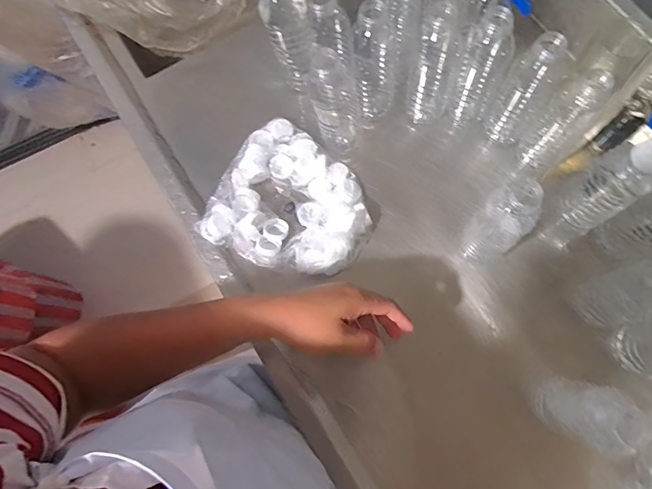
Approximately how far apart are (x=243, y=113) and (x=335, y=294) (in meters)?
0.638

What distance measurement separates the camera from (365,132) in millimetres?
602

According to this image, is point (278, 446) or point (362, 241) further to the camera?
point (362, 241)

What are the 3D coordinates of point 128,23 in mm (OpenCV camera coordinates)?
(-314, -355, 707)

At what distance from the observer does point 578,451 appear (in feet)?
1.529

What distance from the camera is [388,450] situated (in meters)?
0.481

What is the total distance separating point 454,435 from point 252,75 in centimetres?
70.6

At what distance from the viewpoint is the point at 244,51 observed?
2.455 ft

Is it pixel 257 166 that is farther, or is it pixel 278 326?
pixel 257 166

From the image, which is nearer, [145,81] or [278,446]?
[278,446]

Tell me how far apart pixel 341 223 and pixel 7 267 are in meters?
1.223

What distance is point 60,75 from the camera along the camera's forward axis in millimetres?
1350

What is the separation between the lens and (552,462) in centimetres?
46.0

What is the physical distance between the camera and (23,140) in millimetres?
1680

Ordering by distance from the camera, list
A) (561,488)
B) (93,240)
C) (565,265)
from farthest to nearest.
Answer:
(93,240), (565,265), (561,488)

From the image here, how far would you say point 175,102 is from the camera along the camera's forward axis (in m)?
0.742

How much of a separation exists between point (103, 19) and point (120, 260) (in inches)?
46.44

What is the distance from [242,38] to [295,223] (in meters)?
0.356

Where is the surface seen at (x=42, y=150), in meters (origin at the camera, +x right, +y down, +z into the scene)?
(-1.072, -0.359, 1.708)

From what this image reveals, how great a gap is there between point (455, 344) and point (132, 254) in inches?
59.75

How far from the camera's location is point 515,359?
496mm

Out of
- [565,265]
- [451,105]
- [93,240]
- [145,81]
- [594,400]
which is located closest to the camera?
[594,400]

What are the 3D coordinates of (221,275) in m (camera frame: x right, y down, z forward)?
(-0.134, 0.041, 0.560)
